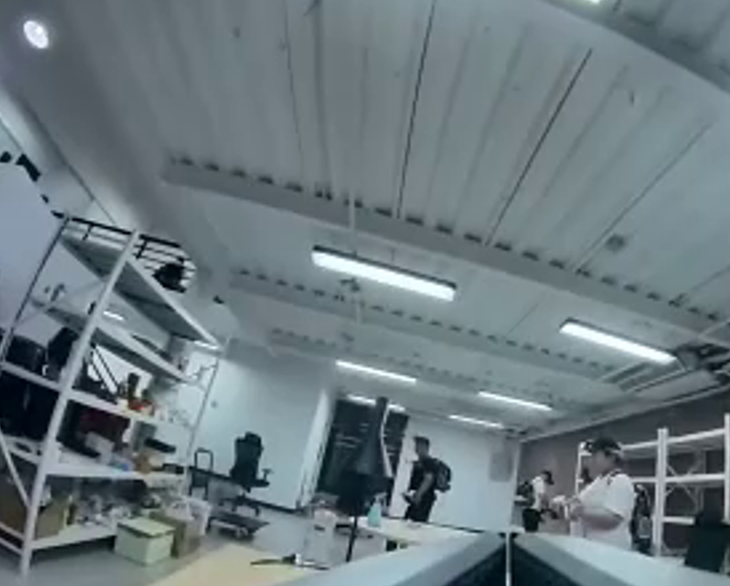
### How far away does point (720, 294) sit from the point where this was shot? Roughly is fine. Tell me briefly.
The distance from the camera to point (720, 294) is 2.5m.

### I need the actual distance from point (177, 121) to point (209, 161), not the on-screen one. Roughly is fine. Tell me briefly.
The straight-line distance between point (177, 121) and point (209, 161) is 0.4m.

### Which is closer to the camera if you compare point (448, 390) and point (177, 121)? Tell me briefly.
Out of point (448, 390) and point (177, 121), closest to the camera is point (177, 121).

